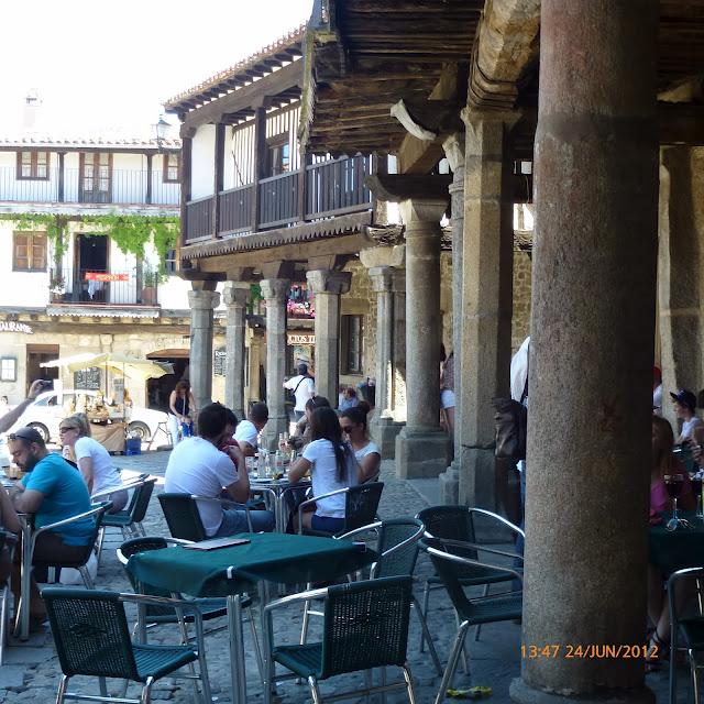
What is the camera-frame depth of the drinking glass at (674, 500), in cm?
517.2
